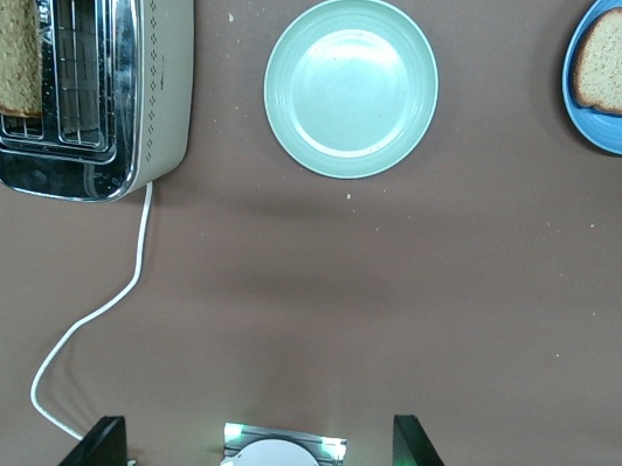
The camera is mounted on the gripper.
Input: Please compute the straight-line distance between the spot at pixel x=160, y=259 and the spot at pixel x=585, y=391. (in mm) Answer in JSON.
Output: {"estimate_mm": 642}
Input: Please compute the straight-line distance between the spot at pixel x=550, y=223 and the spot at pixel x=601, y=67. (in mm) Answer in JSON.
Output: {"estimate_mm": 187}
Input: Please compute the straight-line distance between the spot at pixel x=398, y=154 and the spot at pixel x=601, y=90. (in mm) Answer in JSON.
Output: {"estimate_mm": 232}
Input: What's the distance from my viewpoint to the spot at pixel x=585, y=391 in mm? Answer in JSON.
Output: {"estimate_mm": 664}
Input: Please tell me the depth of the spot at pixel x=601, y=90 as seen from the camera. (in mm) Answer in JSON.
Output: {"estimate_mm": 526}
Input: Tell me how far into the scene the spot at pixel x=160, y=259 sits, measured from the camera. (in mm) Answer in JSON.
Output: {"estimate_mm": 623}
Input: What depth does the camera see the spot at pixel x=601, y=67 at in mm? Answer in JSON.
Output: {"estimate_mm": 519}
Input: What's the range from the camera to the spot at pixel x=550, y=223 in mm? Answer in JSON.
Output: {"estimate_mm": 593}
